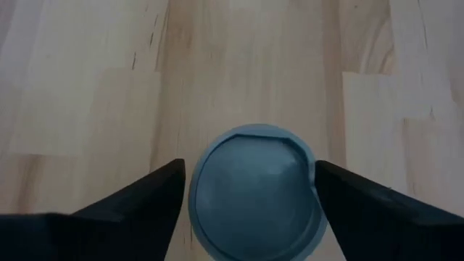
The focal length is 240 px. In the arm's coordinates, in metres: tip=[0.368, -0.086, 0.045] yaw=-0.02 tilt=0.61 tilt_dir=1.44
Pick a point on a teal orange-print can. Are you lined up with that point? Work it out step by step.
Teal orange-print can: at (254, 192)
Where the gripper would land if lowered vertically: (255, 173)
Error right in the picture ≈ -0.001 m
Error up in the picture ≈ -0.008 m
Picture right, in the arm's axes = (cos(yaw), sin(yaw)) = (cos(-0.02), sin(-0.02)) = (1.000, -0.020)
Picture up, in the arm's axes = (-sin(yaw), cos(yaw)) = (0.020, 1.000)
Move = error right × picture right + error up × picture up = -0.001 × (1.000, -0.020) + (-0.008) × (0.020, 1.000) = (-0.001, -0.008) m
Target = tip + move = (0.368, -0.086) + (-0.001, -0.008) = (0.367, -0.094) m
Length of the move = √((-0.001)² + (-0.008)²) = 0.008 m
Lined up (within 0.02 m)? 0.008 < 0.02, so yes
